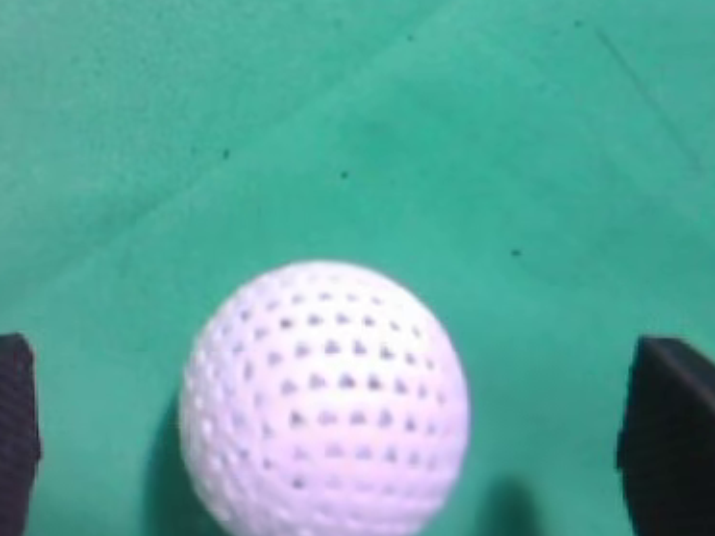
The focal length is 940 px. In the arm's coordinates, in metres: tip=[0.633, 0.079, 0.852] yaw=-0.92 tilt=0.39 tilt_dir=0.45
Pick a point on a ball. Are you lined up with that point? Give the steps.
Ball: at (323, 412)
Where the gripper would land: (339, 407)
Error right in the picture ≈ -0.002 m
Error up in the picture ≈ 0.002 m
Picture right, in the arm's axes = (cos(yaw), sin(yaw)) = (cos(-0.92), sin(-0.92)) = (0.606, -0.796)
Picture up, in the arm's axes = (-sin(yaw), cos(yaw)) = (0.796, 0.606)
Move = error right × picture right + error up × picture up = -0.002 × (0.606, -0.796) + 0.002 × (0.796, 0.606) = (0.000, 0.003) m
Goal = tip + move = (0.633, 0.079) + (0.000, 0.003) = (0.633, 0.082) m
Length of the move = √(0.000² + 0.003²) = 0.003 m
Lined up (within 0.02 m)? 0.003 < 0.02, so yes
